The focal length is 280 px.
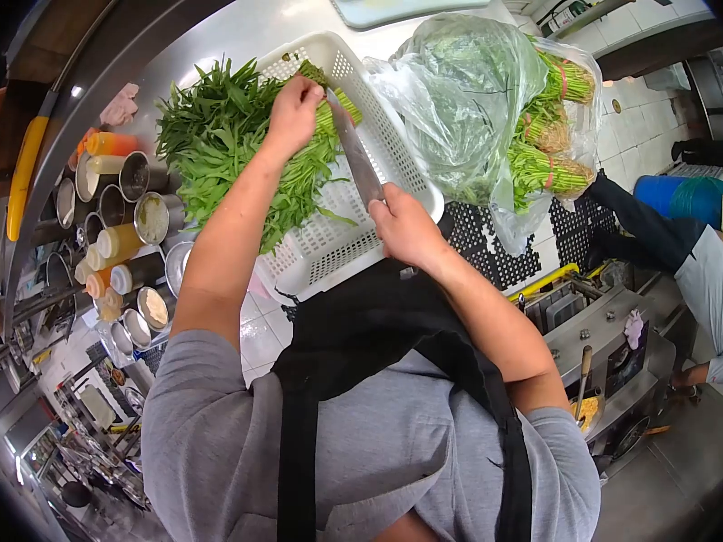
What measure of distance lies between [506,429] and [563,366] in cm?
84.0

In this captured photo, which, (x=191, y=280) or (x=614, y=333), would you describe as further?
(x=614, y=333)

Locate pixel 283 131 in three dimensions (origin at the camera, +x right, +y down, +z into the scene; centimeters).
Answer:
(-11.5, -20.0, 35.4)

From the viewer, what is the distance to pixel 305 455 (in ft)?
0.519

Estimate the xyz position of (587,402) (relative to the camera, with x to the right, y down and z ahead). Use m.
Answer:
(0.855, 0.508, 0.701)

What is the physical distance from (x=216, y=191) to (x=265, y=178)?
8.6cm

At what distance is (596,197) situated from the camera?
51.94 inches

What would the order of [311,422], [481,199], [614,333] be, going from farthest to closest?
[614,333] > [481,199] > [311,422]

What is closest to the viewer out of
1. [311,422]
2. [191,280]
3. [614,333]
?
[311,422]

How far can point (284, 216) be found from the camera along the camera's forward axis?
1.650 feet

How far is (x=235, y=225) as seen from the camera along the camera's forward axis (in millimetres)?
352

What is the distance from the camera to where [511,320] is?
33.3 cm

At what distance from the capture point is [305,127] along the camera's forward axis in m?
0.360

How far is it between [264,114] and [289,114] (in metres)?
0.090

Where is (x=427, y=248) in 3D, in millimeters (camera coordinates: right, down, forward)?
(84, -29, 344)

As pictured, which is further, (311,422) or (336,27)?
(336,27)

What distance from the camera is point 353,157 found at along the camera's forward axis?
42.5 centimetres

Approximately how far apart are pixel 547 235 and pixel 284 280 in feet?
5.161

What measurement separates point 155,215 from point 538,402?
0.793m

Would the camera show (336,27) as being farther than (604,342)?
No

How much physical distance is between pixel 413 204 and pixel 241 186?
0.798ft

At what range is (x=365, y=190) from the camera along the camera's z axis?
1.398 feet

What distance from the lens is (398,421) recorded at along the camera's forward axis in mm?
217
